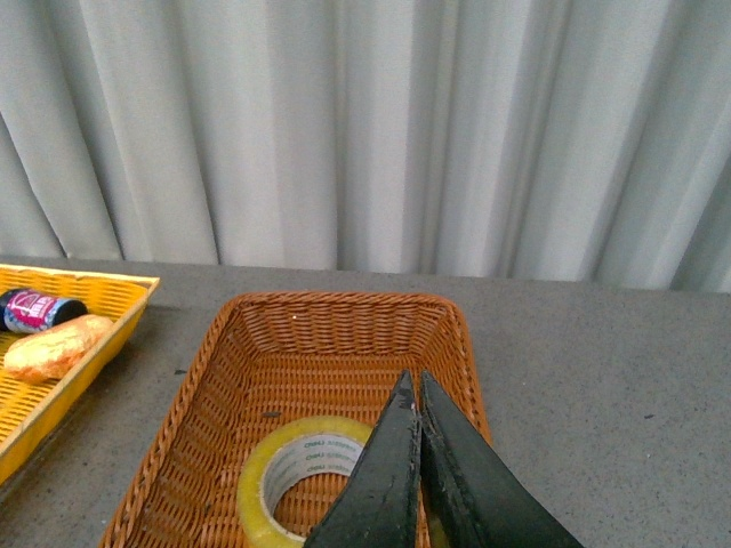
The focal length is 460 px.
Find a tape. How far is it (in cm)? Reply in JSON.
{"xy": [311, 445], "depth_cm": 34.0}
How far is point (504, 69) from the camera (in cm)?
51.2
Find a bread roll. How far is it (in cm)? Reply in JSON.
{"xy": [39, 356], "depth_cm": 42.3}
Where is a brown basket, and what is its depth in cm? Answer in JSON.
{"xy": [282, 359], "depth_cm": 47.6}
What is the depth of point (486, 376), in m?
0.479
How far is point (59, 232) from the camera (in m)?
0.645
